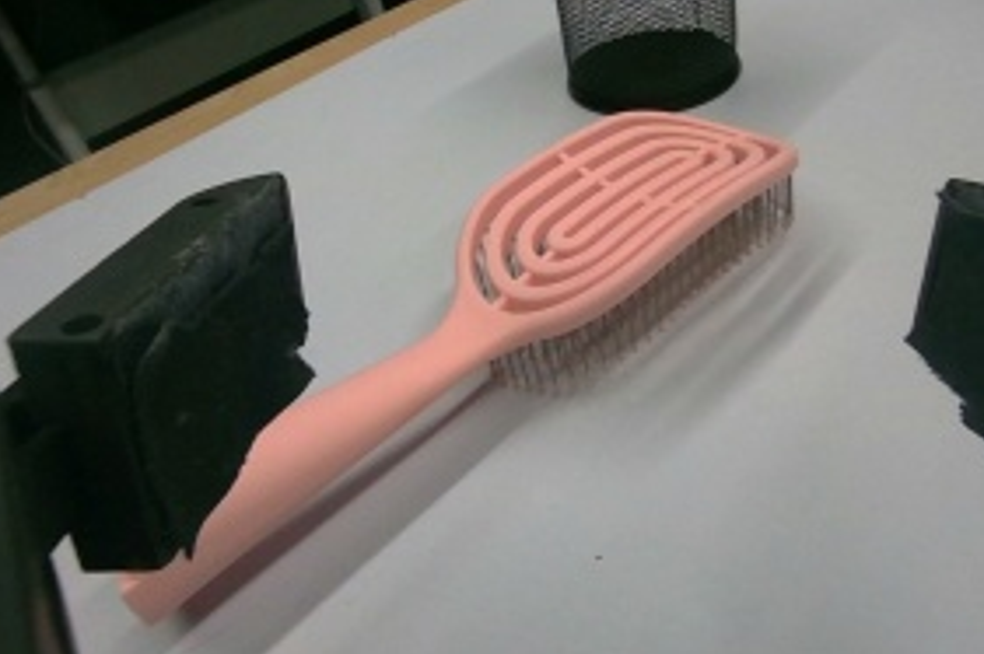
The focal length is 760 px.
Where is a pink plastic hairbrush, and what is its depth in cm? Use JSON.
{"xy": [646, 204], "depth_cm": 23.2}
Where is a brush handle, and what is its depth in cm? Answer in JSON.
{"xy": [334, 428], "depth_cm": 19.2}
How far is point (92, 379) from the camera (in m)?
0.066
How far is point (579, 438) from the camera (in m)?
0.205
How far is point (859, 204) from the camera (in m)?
0.267
